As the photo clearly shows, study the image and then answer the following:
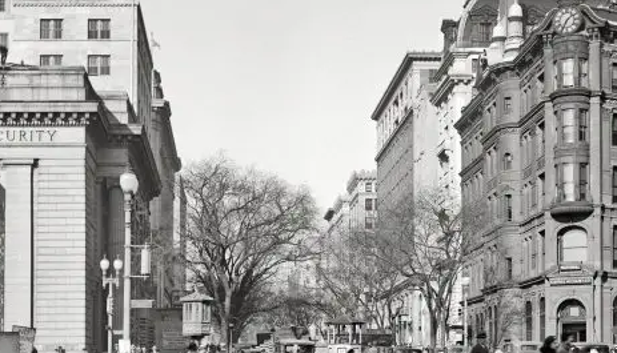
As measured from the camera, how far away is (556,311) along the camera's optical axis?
7221cm

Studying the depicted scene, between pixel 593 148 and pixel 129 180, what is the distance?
42.9m

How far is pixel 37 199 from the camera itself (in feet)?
203

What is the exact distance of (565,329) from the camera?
238 feet

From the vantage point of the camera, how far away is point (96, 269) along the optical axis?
2702 inches

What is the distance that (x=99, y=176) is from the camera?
71.4 metres

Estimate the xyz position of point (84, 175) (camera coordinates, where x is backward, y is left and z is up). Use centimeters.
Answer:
(-6198, 1095, 6)

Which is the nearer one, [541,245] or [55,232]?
[55,232]

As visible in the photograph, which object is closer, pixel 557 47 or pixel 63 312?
pixel 63 312

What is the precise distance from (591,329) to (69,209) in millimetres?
29515

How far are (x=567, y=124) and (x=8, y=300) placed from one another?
108 feet

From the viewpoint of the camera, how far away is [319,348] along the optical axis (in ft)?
246

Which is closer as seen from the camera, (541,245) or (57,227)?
(57,227)

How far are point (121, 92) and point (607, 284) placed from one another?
30.7 metres

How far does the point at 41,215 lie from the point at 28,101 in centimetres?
555

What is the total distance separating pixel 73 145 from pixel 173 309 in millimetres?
18772

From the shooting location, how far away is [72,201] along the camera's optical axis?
2434 inches

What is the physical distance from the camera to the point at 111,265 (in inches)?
2862

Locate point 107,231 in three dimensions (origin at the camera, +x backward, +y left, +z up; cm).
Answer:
(-7284, 1158, -315)

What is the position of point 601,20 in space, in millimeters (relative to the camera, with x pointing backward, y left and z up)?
(-70900, -16551, 8804)

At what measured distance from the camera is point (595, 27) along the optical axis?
71341mm
